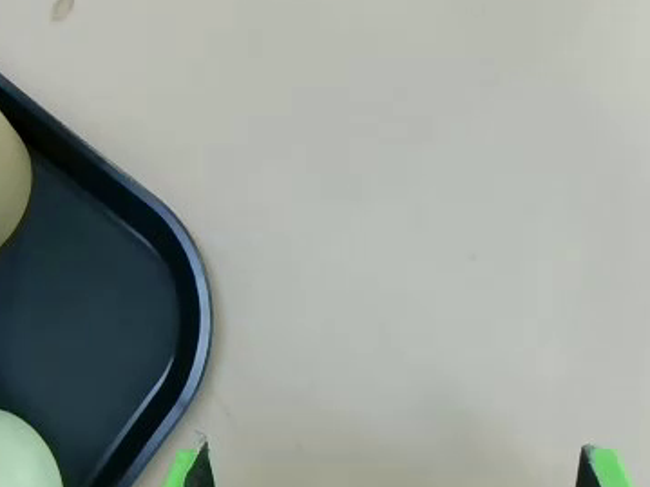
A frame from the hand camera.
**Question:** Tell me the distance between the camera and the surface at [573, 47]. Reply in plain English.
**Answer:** Relative to the camera, the surface at [573, 47] sits at a depth of 282 millimetres.

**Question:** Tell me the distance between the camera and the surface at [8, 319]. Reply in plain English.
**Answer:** Relative to the camera, the surface at [8, 319] sits at a depth of 243 millimetres.

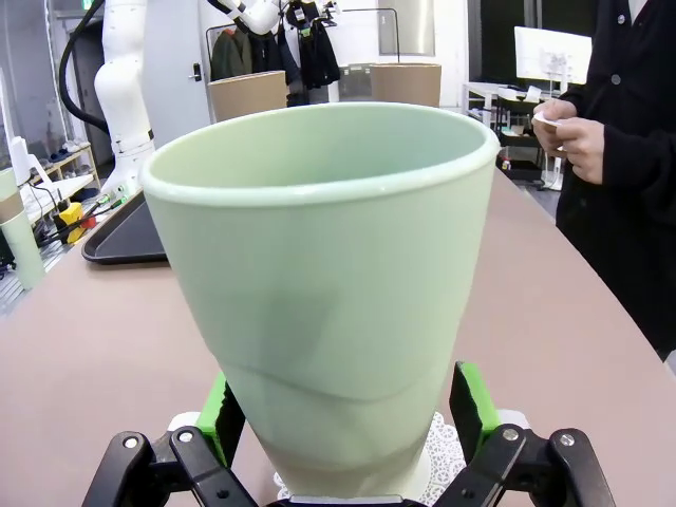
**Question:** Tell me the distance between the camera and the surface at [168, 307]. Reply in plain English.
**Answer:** Relative to the camera, the surface at [168, 307] sits at a depth of 299 millimetres.

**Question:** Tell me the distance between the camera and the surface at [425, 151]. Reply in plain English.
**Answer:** Relative to the camera, the surface at [425, 151] sits at a depth of 103 millimetres.

